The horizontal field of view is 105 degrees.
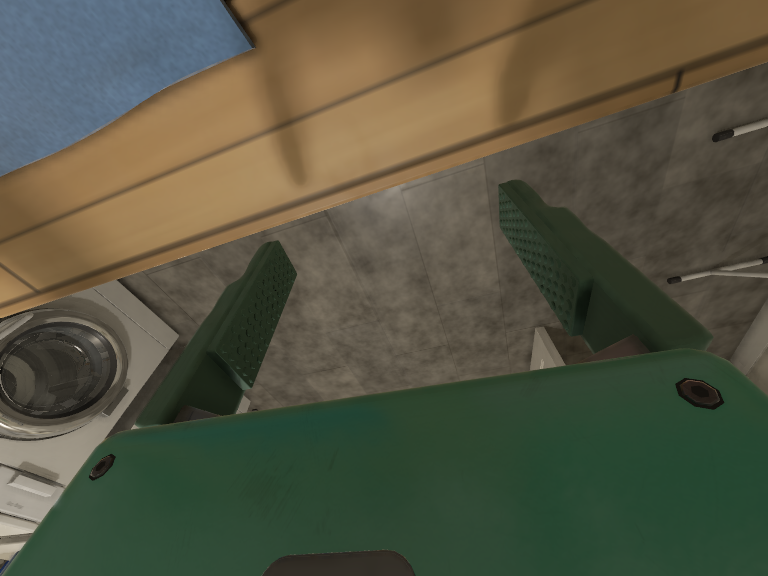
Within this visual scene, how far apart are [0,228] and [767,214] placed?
200.7 centimetres

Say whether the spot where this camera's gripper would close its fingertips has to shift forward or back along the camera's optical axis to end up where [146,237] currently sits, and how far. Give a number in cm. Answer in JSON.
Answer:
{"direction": "forward", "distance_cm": 5.9}

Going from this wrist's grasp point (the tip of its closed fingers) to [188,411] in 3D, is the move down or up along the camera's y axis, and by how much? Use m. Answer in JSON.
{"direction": "down", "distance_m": 0.059}

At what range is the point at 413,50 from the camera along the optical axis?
14.0 cm

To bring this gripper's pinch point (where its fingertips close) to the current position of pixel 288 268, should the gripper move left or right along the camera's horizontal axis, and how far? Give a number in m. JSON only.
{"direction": "left", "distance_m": 0.050}

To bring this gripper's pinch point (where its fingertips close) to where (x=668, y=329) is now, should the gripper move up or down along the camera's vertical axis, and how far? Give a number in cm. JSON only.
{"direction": "down", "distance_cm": 3.4}

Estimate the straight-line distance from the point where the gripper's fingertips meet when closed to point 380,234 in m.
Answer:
1.093

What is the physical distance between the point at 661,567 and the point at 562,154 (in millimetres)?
1253

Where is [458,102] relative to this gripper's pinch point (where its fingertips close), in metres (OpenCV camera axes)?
(0.037, -0.069, 0.009)

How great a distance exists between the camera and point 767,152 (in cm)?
101.2

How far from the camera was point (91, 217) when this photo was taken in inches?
7.64

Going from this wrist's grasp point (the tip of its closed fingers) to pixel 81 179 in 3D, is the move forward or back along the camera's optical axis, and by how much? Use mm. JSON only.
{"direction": "forward", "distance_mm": 35}

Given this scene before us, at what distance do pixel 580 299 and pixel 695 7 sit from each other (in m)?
0.160

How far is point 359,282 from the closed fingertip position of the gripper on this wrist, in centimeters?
123.7

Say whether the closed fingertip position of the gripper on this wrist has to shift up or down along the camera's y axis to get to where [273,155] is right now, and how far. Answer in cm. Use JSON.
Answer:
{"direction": "up", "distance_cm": 4.9}

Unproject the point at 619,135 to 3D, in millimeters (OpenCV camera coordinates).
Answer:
(781, -506, 982)

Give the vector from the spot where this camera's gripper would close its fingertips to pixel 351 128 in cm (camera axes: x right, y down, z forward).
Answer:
(-1.9, -6.0, 1.6)

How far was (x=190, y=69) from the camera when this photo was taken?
14.0cm

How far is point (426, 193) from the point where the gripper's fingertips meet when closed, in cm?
103.2

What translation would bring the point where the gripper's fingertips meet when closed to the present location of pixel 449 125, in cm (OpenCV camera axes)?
(3.4, -6.1, 1.5)
